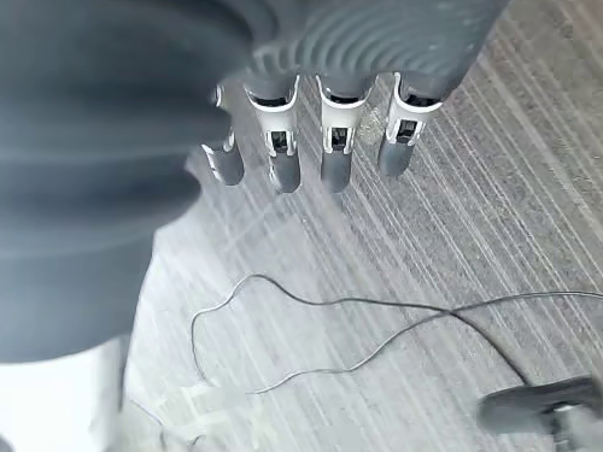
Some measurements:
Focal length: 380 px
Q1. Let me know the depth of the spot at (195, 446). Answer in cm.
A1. 156.2 centimetres from the camera.

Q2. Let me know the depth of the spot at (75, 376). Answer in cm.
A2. 8.9 centimetres from the camera.

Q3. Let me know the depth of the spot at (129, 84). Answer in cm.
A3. 6.0 centimetres from the camera.

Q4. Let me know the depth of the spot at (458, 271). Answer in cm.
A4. 75.0 centimetres from the camera.

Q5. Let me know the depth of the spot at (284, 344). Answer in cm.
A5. 113.8 centimetres from the camera.

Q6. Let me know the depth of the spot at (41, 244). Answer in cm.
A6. 6.3 centimetres from the camera.

